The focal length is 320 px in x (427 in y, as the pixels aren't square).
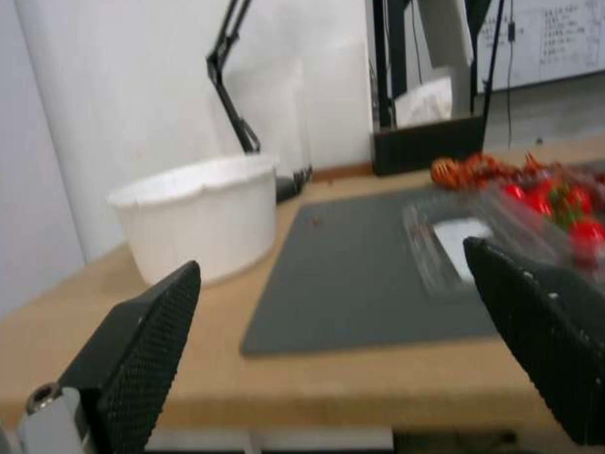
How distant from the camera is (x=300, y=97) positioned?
80.7 cm

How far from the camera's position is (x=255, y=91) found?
0.83 meters

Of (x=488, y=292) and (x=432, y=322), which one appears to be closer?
(x=488, y=292)

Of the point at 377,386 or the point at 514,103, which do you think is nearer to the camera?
the point at 377,386

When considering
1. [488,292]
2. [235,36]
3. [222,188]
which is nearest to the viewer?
[488,292]

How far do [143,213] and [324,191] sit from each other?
1.400 ft

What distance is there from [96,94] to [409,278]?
94.7 cm

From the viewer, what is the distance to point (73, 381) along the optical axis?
0.224 feet

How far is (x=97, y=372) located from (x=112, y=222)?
104.7cm

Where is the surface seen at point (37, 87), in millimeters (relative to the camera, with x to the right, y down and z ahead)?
(-743, -294, 891)

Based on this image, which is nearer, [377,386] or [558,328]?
[558,328]

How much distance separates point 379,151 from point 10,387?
2.107 ft

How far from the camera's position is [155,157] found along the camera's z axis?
90.6cm

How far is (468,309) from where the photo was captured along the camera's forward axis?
0.25 m

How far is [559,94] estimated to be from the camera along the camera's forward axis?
2.53 m

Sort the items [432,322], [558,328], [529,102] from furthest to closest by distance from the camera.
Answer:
1. [529,102]
2. [432,322]
3. [558,328]

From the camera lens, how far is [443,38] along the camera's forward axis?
1.37m

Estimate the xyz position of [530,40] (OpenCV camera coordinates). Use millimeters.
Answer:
(1632, -1005, 2286)

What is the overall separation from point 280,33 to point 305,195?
0.33 metres

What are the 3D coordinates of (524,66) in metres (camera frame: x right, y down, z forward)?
(1.618, -0.880, 2.326)

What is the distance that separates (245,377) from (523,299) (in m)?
0.19

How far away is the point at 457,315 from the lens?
251mm

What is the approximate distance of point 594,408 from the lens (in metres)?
0.07
